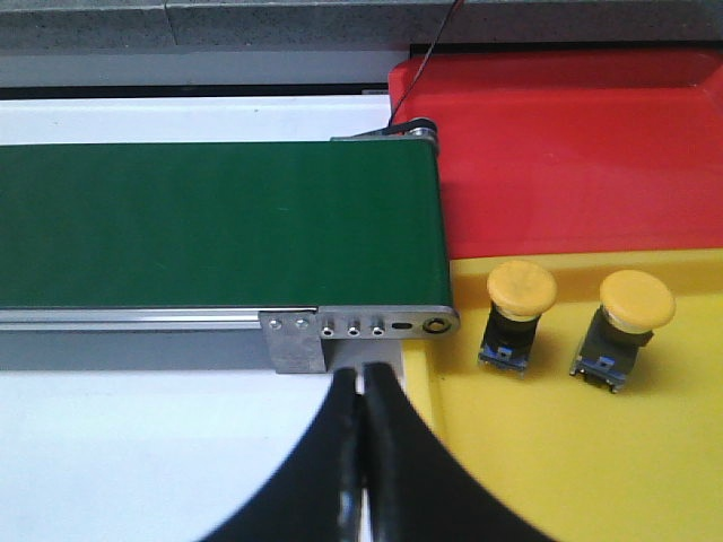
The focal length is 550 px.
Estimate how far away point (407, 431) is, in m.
0.09
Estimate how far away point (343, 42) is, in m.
0.52
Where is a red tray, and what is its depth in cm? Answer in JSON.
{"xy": [578, 151], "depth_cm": 49.6}
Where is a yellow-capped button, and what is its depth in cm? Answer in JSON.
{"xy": [523, 288], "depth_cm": 30.7}
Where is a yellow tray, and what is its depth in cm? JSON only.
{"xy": [593, 463], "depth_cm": 31.8}
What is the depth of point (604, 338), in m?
0.32
